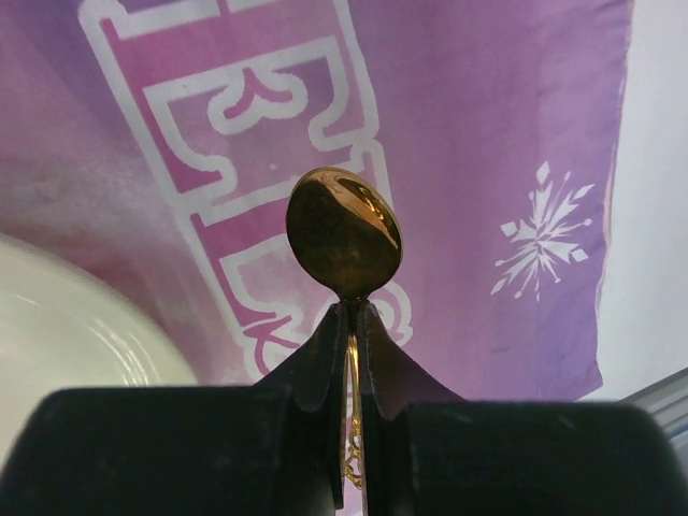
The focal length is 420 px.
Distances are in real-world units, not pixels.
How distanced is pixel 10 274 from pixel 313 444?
4.44 inches

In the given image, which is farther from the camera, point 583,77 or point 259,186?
point 583,77

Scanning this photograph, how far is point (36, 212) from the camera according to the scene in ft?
0.412

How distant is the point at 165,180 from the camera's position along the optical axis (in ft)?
0.442

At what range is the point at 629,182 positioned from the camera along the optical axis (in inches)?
8.58

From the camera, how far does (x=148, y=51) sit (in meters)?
0.119

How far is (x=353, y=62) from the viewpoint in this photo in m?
0.139

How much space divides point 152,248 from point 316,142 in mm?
67

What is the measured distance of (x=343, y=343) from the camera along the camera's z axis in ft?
0.340

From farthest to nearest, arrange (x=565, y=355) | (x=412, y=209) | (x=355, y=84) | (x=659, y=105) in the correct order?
(x=565, y=355), (x=659, y=105), (x=412, y=209), (x=355, y=84)

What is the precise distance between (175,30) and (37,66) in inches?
1.48

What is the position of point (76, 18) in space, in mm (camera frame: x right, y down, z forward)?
(-72, -64, 110)

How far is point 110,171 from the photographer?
128 mm

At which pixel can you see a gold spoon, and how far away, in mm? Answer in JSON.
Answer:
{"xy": [344, 231], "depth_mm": 128}

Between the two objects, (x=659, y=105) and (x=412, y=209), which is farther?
(x=659, y=105)

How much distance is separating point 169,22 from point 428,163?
0.326ft

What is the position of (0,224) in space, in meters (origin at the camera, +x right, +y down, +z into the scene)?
(-0.104, -0.010, 0.123)

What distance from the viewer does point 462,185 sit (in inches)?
6.88
